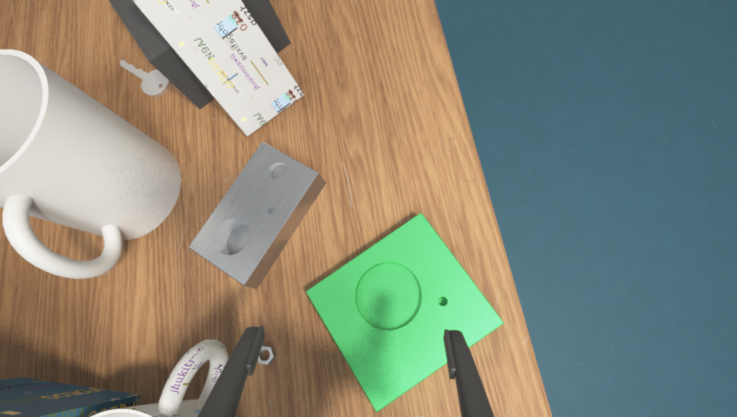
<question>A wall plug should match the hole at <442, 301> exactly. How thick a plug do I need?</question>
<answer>Approximately 0.5 cm</answer>
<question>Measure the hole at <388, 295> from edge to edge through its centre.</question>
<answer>Approximately 3.8 cm</answer>
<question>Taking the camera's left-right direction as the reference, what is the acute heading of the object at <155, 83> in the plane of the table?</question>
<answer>Approximately 43°</answer>
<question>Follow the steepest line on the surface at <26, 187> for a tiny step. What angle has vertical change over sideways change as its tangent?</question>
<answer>Approximately 90°</answer>
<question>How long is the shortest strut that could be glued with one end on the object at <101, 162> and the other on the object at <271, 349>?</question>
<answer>Approximately 10.0 cm</answer>
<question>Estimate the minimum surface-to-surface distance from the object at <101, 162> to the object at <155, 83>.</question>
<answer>Approximately 3.8 cm</answer>
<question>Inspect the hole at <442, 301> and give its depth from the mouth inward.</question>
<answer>Approximately 0.8 cm</answer>
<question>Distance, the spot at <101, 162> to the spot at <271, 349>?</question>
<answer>Approximately 14.2 cm</answer>
